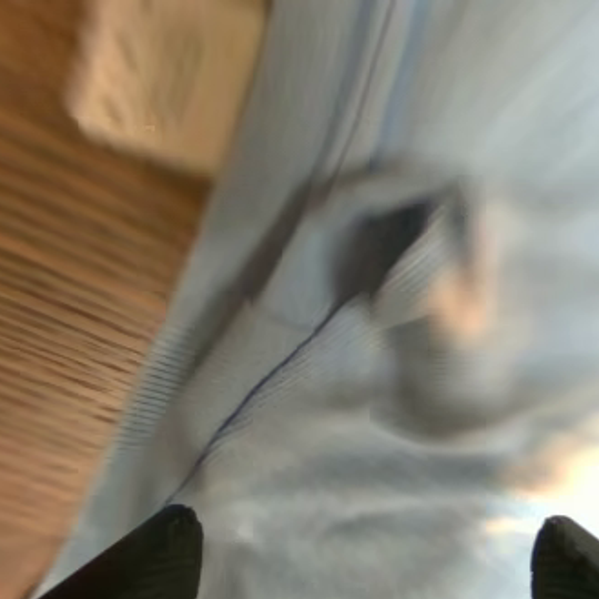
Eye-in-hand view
Can you confirm the cloth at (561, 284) lies to the right of the end effector? (Y/N)
Y

How far ahead of your fingertips is the cloth, counting only the way the gripper faces?
approx. 3.0 cm

Relative to the claw's center line in the wrist camera, how far up or down is the cloth?
3.2 cm up

